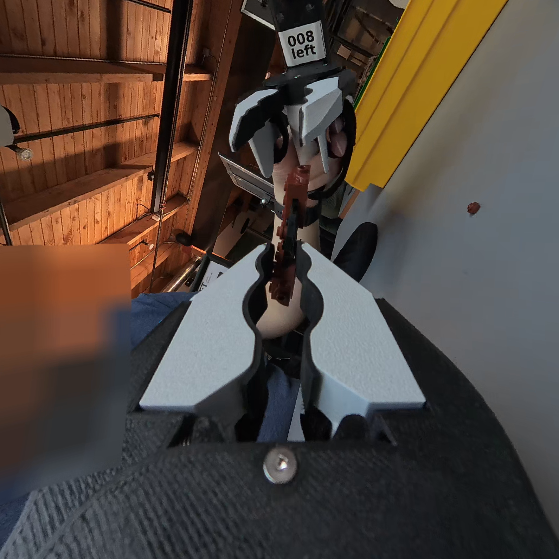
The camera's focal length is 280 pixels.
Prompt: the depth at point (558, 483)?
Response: 85 mm

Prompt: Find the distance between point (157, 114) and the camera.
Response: 4220 mm

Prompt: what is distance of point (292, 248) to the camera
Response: 135 mm

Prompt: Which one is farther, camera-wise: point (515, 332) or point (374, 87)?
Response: point (374, 87)

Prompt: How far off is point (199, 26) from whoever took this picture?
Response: 4073 mm

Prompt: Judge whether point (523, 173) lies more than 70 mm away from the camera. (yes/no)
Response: yes

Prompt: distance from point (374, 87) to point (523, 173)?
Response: 305 mm

